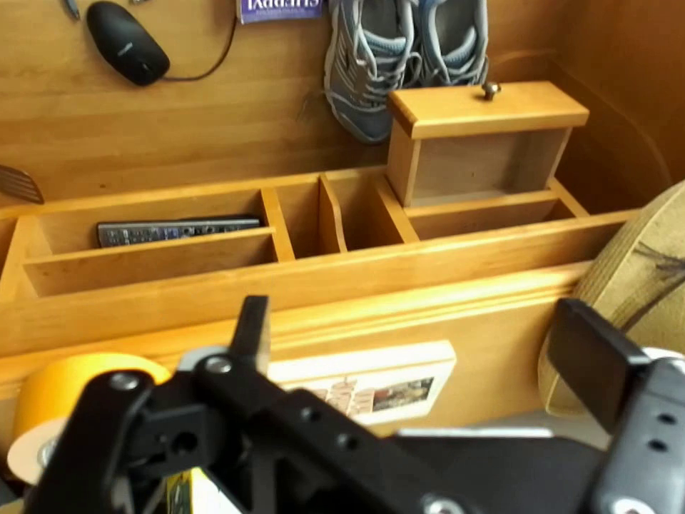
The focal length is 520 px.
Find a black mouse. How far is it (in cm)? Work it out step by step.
Pixel: (127, 43)
Edges: (105, 61), (142, 26)
Span in pixels = √((142 - 105)² + (61 - 26)²) = 51 px
Actual span ≈ 5.9 cm
Depth = focal length · actual span / span in pixels = 520 · 5.9 / 51 = 60.2 cm
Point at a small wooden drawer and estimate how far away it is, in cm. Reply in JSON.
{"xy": [484, 110], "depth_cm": 56.8}
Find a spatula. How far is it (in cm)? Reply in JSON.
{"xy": [6, 180], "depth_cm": 70.6}
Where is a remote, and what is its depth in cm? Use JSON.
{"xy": [177, 230], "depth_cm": 61.2}
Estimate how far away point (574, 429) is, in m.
0.655
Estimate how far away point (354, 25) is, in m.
0.594
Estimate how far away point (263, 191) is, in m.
0.628
